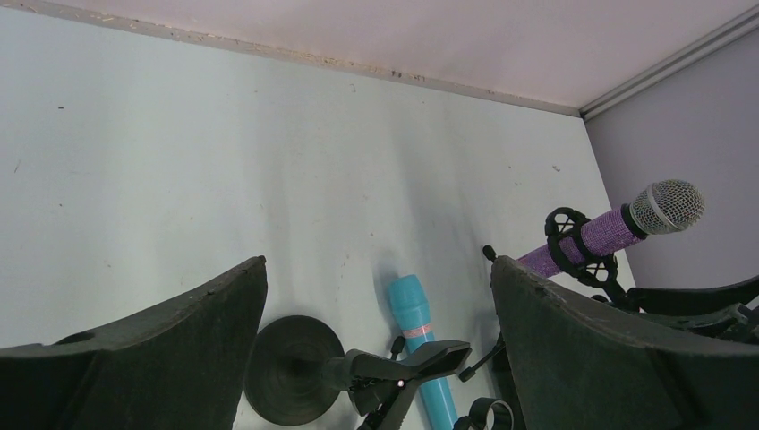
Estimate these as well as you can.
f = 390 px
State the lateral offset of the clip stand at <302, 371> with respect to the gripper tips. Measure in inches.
Around 3.2in to the left.

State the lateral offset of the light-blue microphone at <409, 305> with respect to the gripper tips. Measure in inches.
Around 1.3in to the right.

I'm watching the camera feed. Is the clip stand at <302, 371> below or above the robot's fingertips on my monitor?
In the photo, the clip stand at <302, 371> is below the robot's fingertips.

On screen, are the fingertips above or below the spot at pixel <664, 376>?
In the picture, the fingertips are above the spot at pixel <664, 376>.

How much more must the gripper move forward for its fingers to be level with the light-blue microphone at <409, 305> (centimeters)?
Around 13.3cm to go.

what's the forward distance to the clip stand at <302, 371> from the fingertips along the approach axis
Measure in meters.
0.052m ahead.

